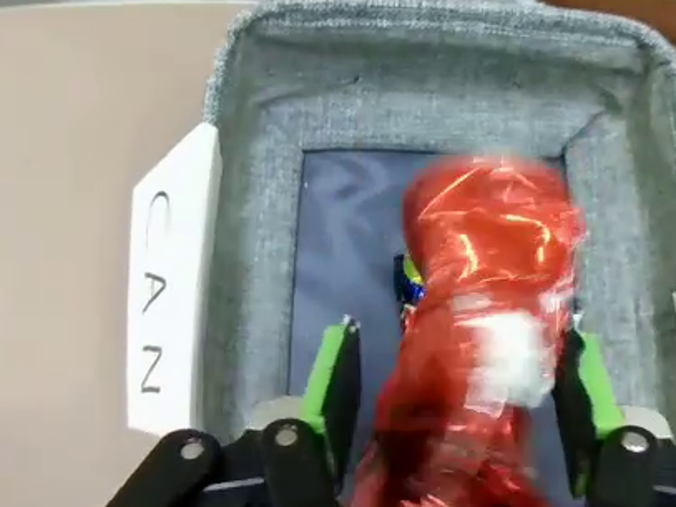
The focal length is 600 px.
Q1. Where along the depth axis is the spot at (485, 108), counting from the camera?
A) 16.8 cm B) 31.9 cm
A1. B)

Q2. Where along the depth axis is the spot at (414, 19), counting from the camera?
A) 55.0 cm B) 26.9 cm
A2. B)

Q3. Where along the depth axis is the spot at (102, 328), counting from the camera?
A) 65.2 cm B) 33.5 cm
A3. B)

Q4. Where along the depth axis is the spot at (80, 177), counting from the camera?
A) 22.3 cm B) 36.8 cm C) 100.0 cm D) 60.6 cm
A4. B)

